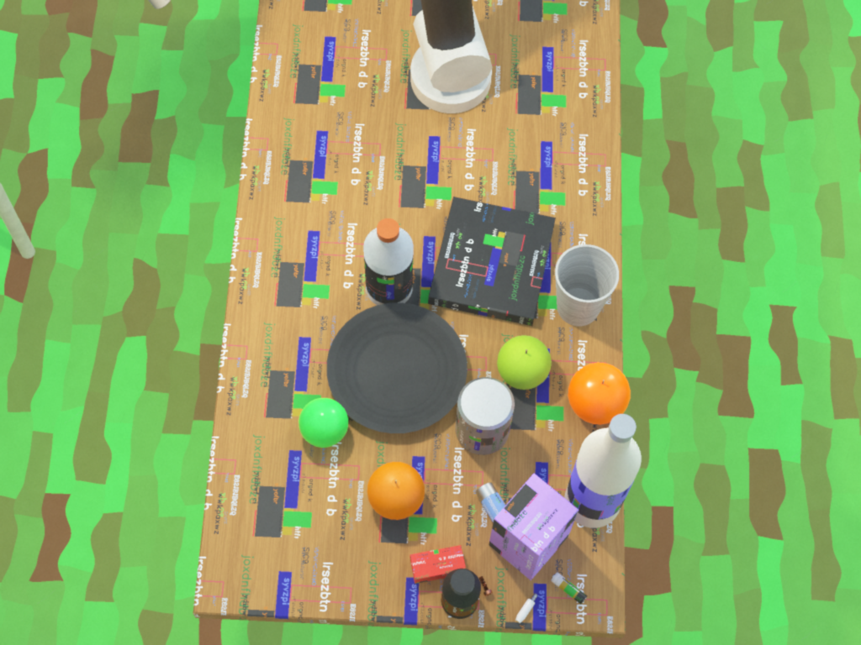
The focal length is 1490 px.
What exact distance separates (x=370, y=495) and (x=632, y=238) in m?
1.219

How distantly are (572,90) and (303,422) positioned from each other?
67.8cm

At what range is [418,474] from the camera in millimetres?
1961

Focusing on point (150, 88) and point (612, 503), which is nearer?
point (612, 503)

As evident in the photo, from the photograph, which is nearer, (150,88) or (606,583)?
(606,583)

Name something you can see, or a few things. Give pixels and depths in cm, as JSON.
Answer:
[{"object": "bottle", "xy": [388, 264], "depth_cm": 198.8}]

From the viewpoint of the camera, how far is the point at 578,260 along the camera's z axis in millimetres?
2060

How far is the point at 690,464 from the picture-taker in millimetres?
2809

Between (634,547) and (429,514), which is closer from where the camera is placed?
(429,514)

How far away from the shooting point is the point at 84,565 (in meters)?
2.712

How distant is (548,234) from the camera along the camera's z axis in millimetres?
2133

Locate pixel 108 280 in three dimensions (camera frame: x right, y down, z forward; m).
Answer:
(-0.635, -0.082, 2.939)

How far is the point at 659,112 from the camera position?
122.65 inches

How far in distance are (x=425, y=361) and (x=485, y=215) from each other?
0.236 m

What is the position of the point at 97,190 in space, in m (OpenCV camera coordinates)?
(-0.676, -0.268, 3.019)

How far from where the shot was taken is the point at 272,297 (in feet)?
6.937

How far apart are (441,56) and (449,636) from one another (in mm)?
1090

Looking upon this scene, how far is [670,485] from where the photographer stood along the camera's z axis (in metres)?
2.792
